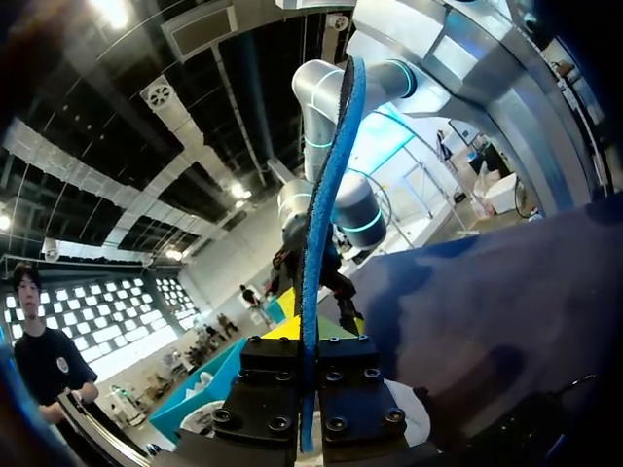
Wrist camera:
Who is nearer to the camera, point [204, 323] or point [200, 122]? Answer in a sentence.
Point [200, 122] is in front.

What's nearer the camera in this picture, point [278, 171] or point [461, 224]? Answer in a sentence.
Point [461, 224] sits closer.

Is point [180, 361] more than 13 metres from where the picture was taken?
No.

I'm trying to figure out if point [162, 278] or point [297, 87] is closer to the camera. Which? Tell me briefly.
Looks like point [297, 87].

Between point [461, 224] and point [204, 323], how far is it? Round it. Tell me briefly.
Somewhere around 8.2 metres.

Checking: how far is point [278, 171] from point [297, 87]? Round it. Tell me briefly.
7.1 metres

